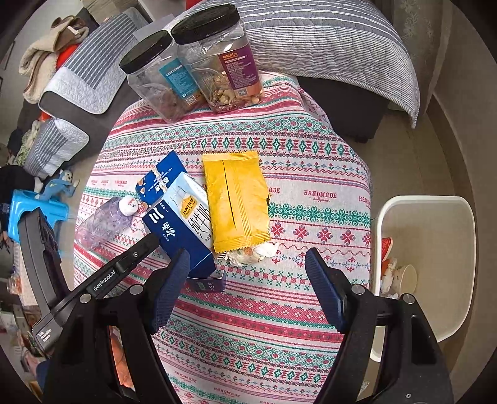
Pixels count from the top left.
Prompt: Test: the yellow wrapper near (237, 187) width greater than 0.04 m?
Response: Yes

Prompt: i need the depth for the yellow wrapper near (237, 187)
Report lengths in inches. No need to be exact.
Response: Somewhere near 9 in.

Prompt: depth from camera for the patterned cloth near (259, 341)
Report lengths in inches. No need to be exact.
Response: It's about 8 in away.

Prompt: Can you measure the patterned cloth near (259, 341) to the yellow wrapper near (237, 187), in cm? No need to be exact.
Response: 20 cm or so.

